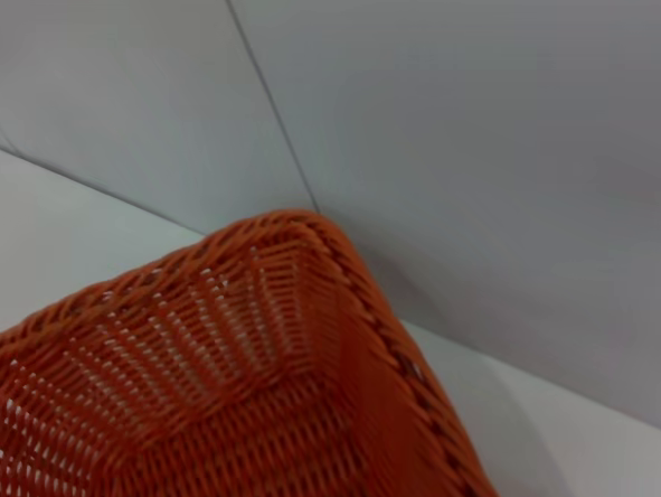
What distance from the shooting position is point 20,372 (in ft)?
1.073

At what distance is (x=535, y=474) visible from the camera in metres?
0.305

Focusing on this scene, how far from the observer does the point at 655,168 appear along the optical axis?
0.202 m

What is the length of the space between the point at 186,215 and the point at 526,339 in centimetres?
26.0

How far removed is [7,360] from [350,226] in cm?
17.6

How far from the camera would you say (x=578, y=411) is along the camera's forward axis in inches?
12.53

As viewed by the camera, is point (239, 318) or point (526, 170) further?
point (239, 318)

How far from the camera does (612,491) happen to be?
0.290 meters

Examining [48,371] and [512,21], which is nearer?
[512,21]

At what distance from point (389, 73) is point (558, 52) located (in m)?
0.066

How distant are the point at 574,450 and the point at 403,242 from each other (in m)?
0.121

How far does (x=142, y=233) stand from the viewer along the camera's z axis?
0.505 meters

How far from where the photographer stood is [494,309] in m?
0.315

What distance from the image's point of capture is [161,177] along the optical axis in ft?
1.499

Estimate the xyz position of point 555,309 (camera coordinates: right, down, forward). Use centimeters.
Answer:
(9.4, 2.6, 28.5)

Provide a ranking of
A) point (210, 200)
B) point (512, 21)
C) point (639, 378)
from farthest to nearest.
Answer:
point (210, 200) → point (639, 378) → point (512, 21)

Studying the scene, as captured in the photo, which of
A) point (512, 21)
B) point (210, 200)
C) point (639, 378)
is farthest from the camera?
point (210, 200)

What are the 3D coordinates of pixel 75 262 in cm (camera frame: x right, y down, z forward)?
(-18.8, 1.0, 50.3)

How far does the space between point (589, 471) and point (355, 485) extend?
4.10 inches

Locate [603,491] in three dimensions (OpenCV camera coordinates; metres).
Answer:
(0.116, 0.104, 0.291)

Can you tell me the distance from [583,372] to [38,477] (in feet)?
0.865

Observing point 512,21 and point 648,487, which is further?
point 648,487

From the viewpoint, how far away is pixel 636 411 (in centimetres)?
30.3
